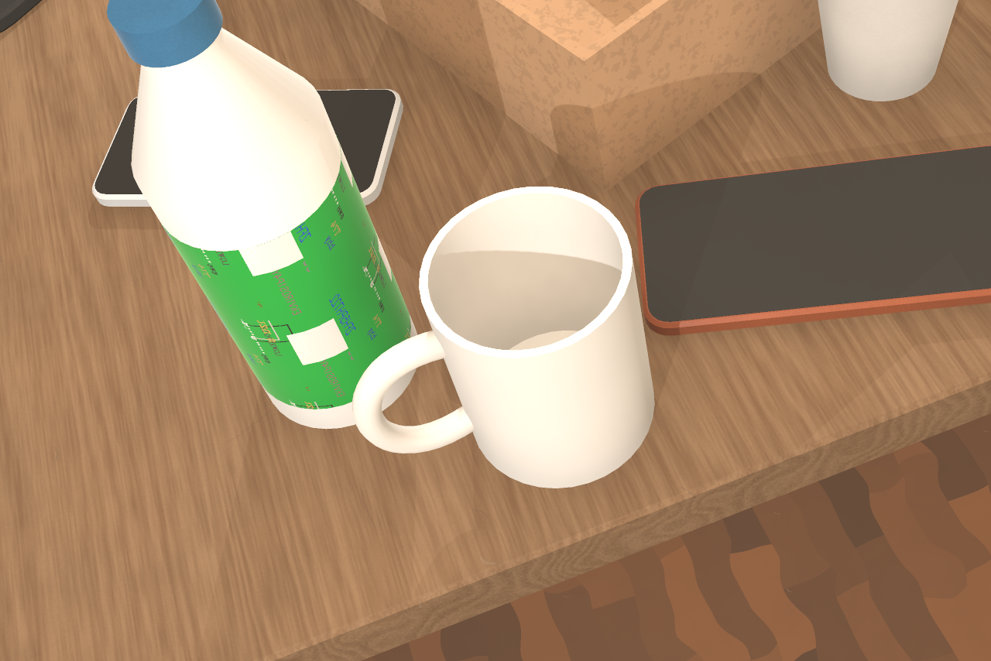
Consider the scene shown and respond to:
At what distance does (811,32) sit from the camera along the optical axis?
570 mm

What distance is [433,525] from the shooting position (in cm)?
46.3

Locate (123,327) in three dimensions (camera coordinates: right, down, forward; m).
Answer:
(-0.161, -0.001, 0.546)

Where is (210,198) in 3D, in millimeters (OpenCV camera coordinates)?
(-88, -41, 388)

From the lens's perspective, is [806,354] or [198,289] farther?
[198,289]

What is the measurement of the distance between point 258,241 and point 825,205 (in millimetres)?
231

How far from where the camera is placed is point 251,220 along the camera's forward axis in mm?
396

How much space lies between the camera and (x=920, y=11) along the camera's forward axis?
1.613ft

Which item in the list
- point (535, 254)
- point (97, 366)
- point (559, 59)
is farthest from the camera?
point (97, 366)

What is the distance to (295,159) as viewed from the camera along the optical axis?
39.3cm

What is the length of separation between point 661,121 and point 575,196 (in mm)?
125

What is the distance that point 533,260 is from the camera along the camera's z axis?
0.461m

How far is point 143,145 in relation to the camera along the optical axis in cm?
39.1

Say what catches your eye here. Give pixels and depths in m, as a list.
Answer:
- bottle (261,208): 0.393 m

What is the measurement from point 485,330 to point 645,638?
88.9 centimetres

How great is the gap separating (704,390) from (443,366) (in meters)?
0.104

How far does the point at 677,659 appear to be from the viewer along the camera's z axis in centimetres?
127.5

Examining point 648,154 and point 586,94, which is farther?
point 648,154
